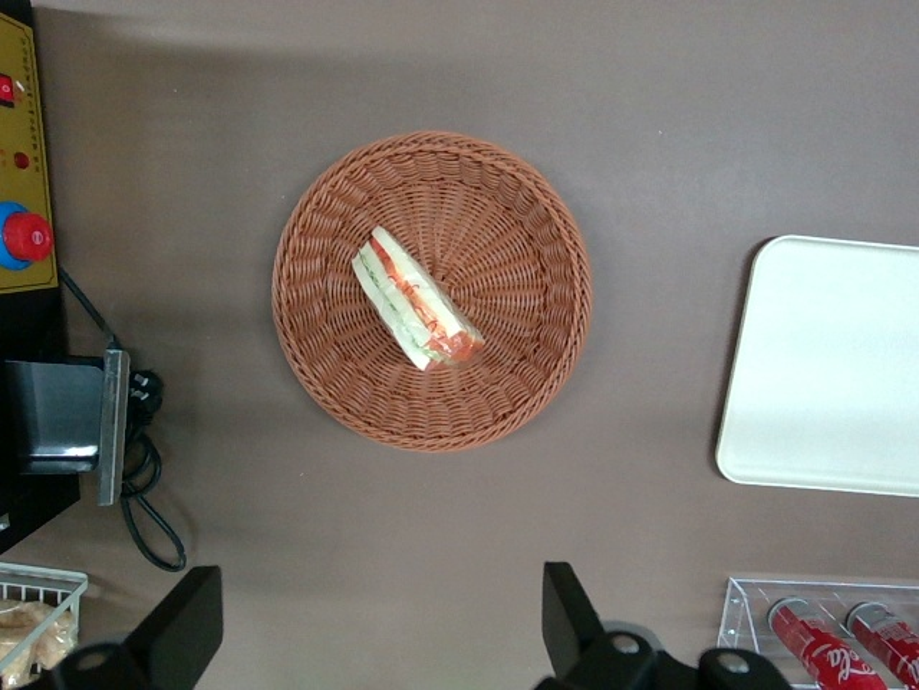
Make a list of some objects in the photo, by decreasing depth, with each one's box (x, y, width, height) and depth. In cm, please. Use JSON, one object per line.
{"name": "clear plastic bin", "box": [717, 578, 202, 112], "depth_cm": 64.1}
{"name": "white plastic basket", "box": [0, 564, 88, 109], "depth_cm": 61.8}
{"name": "white rectangular tray", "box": [717, 236, 202, 260], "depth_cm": 58.9}
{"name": "red soda can", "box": [768, 598, 118, 92], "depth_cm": 56.5}
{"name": "brown wicker basket", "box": [273, 132, 319, 319], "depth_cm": 54.1}
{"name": "wrapped sandwich", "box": [352, 226, 132, 145], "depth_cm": 45.0}

